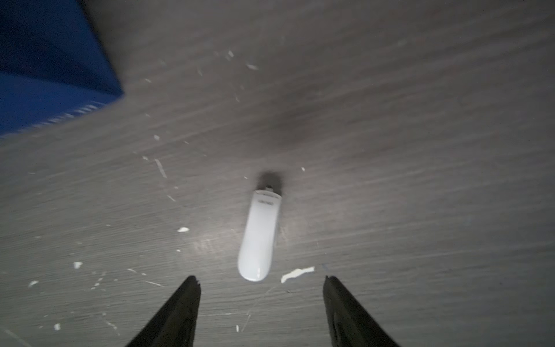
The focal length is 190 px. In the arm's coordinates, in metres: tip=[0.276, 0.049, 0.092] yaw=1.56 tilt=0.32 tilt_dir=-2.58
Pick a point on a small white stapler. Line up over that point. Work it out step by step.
Small white stapler: pixel (259, 236)
Going straight down, the gripper lands at: (283, 220)
Offset right in the image ≈ -0.014 m
Offset up in the image ≈ 0.000 m
Image right, in the arm's axes = (cos(yaw), sin(yaw)) = (cos(1.56), sin(1.56)) = (0.011, 1.000)
Image up, in the arm's axes = (-sin(yaw), cos(yaw)) = (-1.000, 0.011)
Move = offset right * image right + offset up * image up = -0.014 * (0.011, 1.000) + 0.000 * (-1.000, 0.011) = (0.000, -0.014) m
Goal = tip + move = (0.276, 0.049) + (0.000, -0.014) = (0.276, 0.035) m
Length of the move = sqrt(0.000^2 + (-0.014)^2) = 0.014 m
Lined up already (within 0.02 m)? 0.014 < 0.02, so yes
